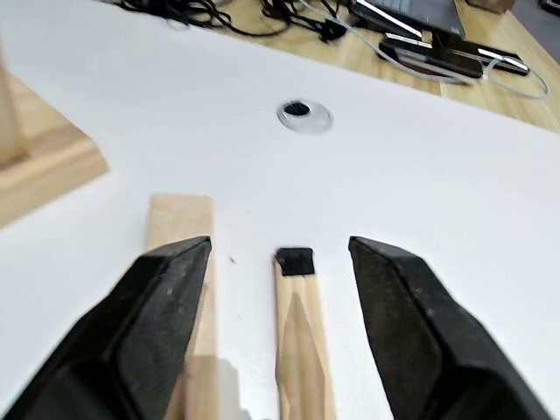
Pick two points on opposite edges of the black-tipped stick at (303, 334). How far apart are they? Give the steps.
True size ~ 2.7 cm
Endpoints: (277, 337), (324, 332)
Apparent size = sqrt((324 - 277)**2 + (337 - 332)**2) = 47 px
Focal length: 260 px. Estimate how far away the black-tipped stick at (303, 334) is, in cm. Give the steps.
Distance = focal length * true size / apparent size = 260 * 2.7 / 47 = 14.9 cm
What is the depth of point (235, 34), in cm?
36.5
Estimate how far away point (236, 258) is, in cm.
17.0
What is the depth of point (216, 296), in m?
0.15
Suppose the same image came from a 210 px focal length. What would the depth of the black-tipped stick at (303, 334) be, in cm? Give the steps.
Distance = focal length * true size / apparent size = 210 * 2.7 / 47 = 12.1 cm
